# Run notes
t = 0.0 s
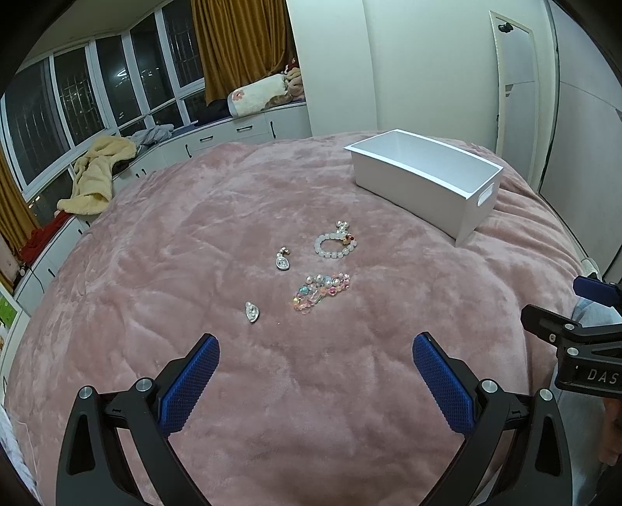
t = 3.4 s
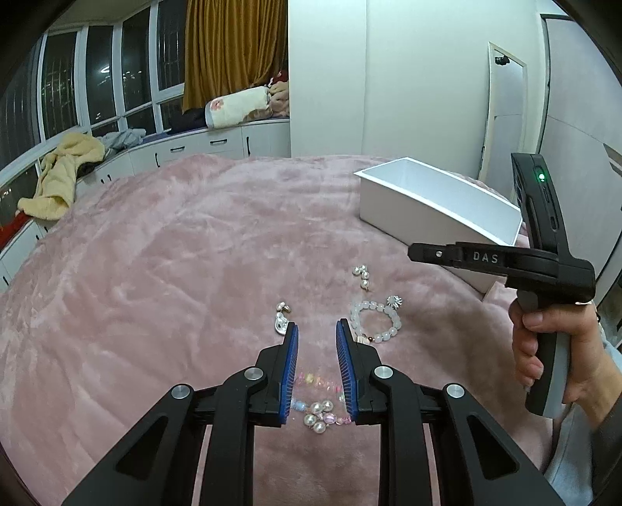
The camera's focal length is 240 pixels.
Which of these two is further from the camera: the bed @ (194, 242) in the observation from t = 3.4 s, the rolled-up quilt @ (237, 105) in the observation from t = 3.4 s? The rolled-up quilt lies farther out.
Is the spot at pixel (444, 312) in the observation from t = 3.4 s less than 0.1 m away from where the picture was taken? No.
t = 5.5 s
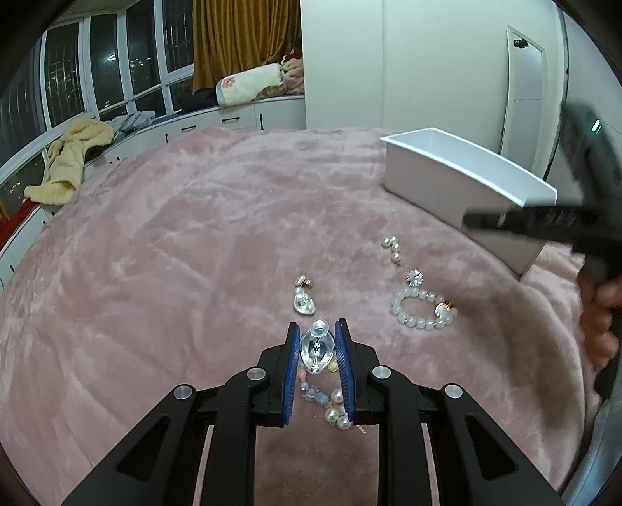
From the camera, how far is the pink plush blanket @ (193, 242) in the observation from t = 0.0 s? Maybe 0.431 m.
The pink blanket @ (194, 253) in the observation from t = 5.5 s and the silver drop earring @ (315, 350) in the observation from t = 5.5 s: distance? 0.227 m
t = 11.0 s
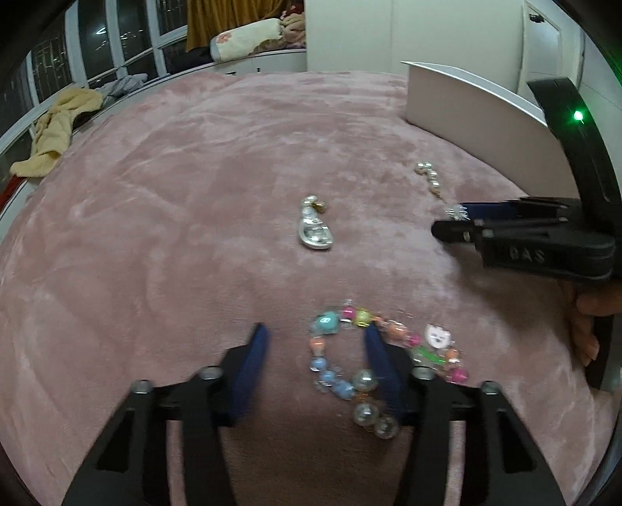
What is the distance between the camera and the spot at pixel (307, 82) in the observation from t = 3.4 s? That's 0.914 m.
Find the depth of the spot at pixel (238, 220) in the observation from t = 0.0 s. That's 0.474 m.
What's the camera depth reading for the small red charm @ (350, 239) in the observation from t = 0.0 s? Somewhere near 0.397 m.
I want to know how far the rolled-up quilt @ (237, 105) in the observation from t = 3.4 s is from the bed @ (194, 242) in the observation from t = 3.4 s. I get 1.348 m.
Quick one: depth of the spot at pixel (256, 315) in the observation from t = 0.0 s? Depth: 0.320 m.
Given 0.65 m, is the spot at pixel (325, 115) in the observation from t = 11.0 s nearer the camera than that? Yes.
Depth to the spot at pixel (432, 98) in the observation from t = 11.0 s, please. About 0.228 m from the camera.
